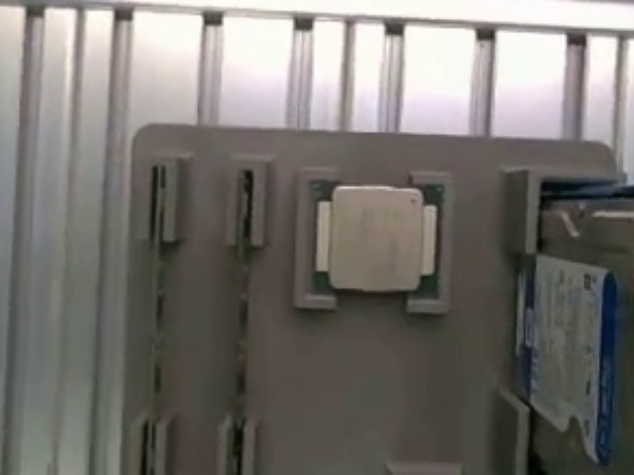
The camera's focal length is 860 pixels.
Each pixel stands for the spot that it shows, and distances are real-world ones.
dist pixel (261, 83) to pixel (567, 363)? 174 millimeters
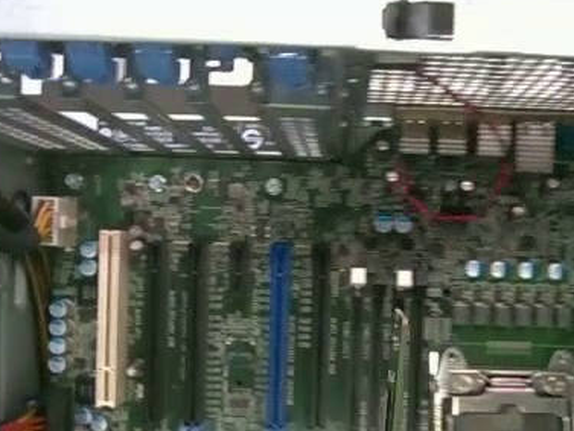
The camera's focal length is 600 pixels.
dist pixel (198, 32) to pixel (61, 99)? 76 millimeters
